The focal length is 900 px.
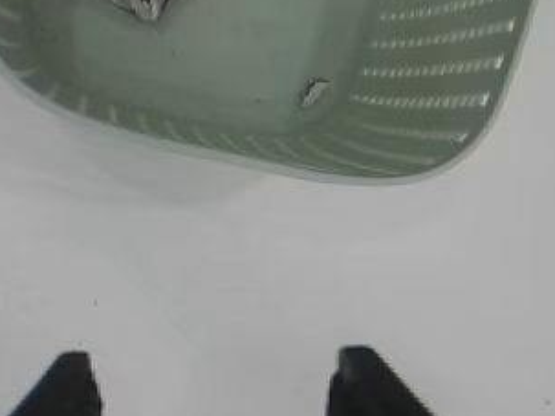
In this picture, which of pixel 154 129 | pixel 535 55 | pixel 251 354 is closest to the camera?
pixel 154 129

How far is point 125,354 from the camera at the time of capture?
0.318 m

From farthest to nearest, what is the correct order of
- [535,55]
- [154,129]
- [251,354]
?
[535,55], [251,354], [154,129]

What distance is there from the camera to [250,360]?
331 mm

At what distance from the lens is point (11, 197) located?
1.003 ft

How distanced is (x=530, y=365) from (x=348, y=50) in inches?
5.64

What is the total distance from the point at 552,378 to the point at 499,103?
6.13 inches

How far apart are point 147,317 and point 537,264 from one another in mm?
155

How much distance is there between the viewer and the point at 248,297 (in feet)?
1.084

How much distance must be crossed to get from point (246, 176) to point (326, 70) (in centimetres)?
4.9

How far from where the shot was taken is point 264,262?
1.089 feet

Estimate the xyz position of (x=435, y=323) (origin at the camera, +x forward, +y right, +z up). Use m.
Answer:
(0.351, 0.060, -0.044)

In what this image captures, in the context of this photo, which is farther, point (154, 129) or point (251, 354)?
point (251, 354)

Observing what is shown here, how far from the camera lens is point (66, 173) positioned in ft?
1.020

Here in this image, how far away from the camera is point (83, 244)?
0.313 meters

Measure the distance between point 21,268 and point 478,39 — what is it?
0.553 feet

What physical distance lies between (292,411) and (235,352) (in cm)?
3.1

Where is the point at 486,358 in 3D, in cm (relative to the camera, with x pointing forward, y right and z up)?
(35.8, 8.1, -5.8)

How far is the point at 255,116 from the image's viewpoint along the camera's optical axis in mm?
328

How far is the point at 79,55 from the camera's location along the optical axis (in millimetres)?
308

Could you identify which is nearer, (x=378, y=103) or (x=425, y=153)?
(x=425, y=153)

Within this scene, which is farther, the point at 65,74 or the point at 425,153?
the point at 65,74

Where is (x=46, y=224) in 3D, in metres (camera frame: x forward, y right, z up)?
(0.309, -0.080, -0.006)
